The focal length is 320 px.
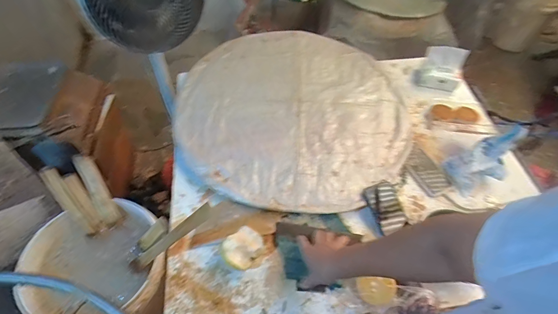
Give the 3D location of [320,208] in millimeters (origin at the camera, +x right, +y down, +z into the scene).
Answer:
(100, 123, 765)

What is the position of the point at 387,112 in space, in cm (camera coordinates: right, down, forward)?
(32.2, -13.1, 94.3)

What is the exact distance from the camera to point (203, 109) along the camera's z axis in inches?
36.05

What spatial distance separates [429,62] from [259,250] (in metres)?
0.811

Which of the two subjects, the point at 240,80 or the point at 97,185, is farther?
the point at 240,80

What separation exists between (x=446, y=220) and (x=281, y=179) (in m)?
0.438

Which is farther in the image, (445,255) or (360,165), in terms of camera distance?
(360,165)

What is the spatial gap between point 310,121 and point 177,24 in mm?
445

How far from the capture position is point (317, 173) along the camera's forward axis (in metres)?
0.801

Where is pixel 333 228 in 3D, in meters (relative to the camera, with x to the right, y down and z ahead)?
(0.129, 0.168, 0.756)

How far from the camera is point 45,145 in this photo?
3.236 feet

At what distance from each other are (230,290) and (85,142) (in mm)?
829

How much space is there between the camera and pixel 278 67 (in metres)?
1.027

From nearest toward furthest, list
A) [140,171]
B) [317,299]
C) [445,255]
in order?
[445,255], [317,299], [140,171]

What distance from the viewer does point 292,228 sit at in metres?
0.751

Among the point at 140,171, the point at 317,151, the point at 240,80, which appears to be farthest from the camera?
the point at 140,171

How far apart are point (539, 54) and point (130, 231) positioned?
257.7 cm

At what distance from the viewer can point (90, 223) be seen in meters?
0.761

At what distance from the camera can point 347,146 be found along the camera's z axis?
85.0 centimetres

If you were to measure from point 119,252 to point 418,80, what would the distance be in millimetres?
1022

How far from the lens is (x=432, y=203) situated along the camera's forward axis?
81.3 cm

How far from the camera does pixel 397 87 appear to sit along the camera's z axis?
1.036 metres

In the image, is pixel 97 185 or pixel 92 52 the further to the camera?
pixel 92 52
